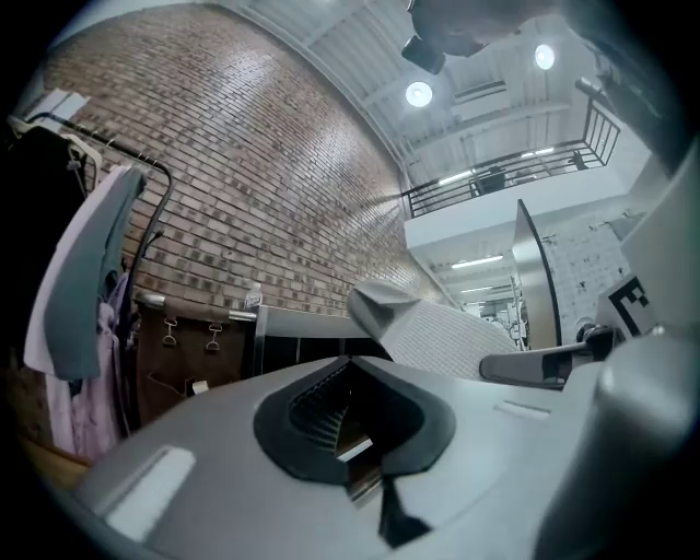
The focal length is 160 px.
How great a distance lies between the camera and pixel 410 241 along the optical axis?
3.01 meters

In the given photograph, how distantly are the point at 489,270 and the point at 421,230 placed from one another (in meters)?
2.96

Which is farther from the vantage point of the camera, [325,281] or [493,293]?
[493,293]

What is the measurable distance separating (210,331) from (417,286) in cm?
323.2

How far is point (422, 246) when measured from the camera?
2.91 m

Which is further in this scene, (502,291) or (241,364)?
(502,291)

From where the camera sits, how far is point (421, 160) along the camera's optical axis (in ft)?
13.26

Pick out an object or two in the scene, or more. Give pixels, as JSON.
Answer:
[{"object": "held slipper", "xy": [436, 335]}]

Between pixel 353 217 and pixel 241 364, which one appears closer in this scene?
pixel 241 364

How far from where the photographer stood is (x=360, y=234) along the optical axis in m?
1.75

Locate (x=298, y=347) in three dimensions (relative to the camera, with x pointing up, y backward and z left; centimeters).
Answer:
(-39.3, -86.8, 28.9)

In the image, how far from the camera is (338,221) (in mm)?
1488

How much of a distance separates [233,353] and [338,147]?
232.8 cm

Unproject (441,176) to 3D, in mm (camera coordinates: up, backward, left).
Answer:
(3220, -4364, -2917)

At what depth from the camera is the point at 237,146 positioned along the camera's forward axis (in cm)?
78.9

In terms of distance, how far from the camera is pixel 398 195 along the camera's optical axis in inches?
131.28

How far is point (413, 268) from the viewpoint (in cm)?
310.9

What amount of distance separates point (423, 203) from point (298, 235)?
3426 millimetres
